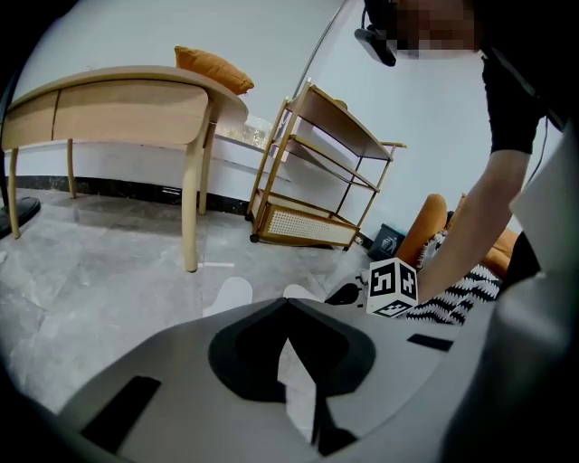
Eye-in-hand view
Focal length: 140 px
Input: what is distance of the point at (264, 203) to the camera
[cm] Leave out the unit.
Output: 53.8
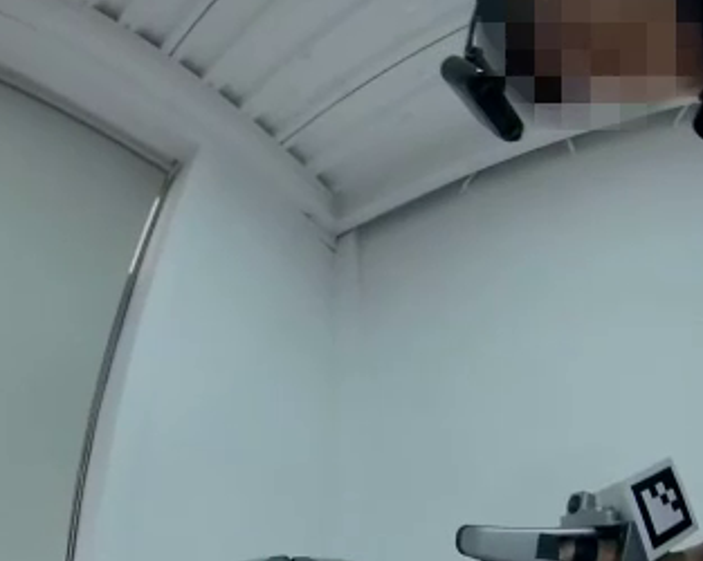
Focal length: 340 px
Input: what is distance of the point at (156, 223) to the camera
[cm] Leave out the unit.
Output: 135.7
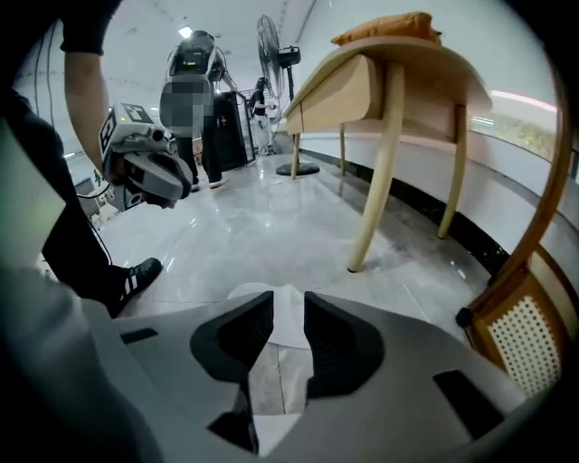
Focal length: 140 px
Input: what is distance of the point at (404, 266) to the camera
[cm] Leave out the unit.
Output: 29.3
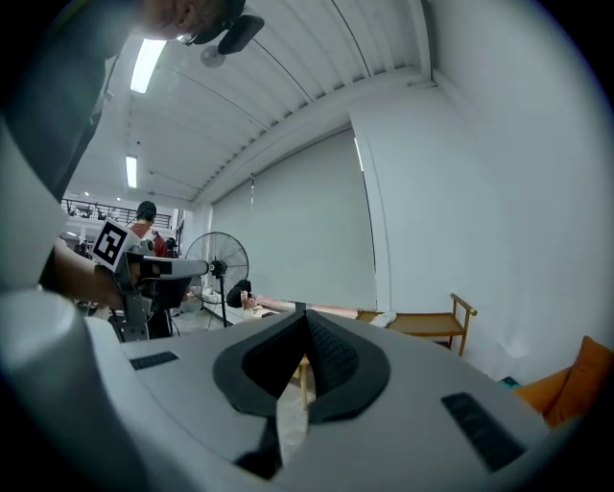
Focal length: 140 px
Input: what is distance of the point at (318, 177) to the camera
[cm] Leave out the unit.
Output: 157.4
